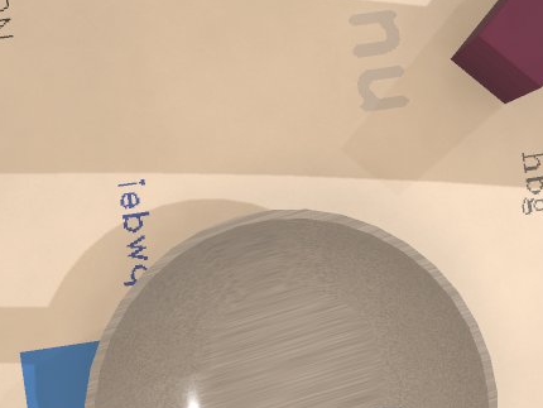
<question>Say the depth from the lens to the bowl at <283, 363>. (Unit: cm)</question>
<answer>21.1 cm</answer>
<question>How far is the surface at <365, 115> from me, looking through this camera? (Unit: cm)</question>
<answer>21.4 cm</answer>
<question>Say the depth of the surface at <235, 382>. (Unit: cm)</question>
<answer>21.1 cm</answer>
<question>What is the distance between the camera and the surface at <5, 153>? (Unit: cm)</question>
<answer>21.7 cm</answer>
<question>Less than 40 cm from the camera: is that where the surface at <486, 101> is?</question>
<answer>yes</answer>
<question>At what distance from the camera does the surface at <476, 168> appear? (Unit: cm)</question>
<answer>21.4 cm</answer>
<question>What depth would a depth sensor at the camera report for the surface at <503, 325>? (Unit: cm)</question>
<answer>21.3 cm</answer>
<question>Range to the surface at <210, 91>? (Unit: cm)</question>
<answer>21.6 cm</answer>
